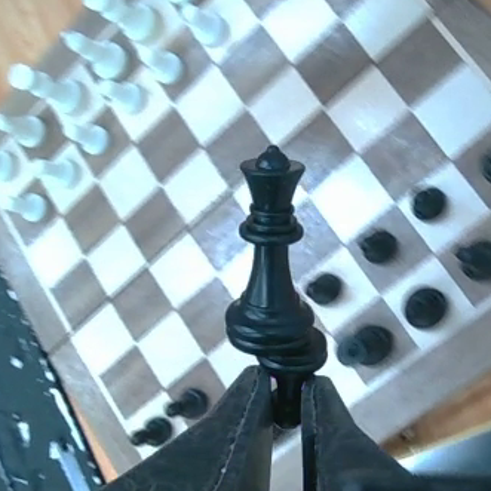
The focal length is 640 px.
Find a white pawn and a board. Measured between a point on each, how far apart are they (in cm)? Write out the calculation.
White pawn: at (206, 24), depth: about 32.0 cm
Board: at (364, 71), depth: about 29.6 cm
Gap in the image plane: about 8.4 cm
Depth gap = 32.0 - 29.6 = 2.4 cm
Total distance = sqrt(gap in the image plane^2 + depth gap^2) = sqrt(8.4^2 + 2.4^2) = 8.7 cm
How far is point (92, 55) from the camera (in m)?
0.338
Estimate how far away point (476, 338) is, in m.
0.279
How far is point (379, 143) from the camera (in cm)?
29.4
